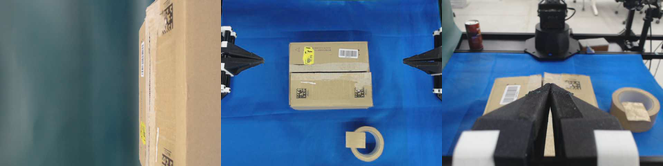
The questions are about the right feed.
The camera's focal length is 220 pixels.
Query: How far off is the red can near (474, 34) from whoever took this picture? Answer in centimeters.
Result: 85.9 cm.
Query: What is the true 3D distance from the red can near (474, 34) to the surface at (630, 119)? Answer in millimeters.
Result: 665 mm.
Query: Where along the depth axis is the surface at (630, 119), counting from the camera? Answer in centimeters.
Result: 45.7 cm.
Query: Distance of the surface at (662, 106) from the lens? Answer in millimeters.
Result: 559 mm.
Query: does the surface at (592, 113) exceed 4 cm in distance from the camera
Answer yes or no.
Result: Yes.
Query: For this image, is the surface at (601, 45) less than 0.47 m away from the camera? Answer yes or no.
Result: No.
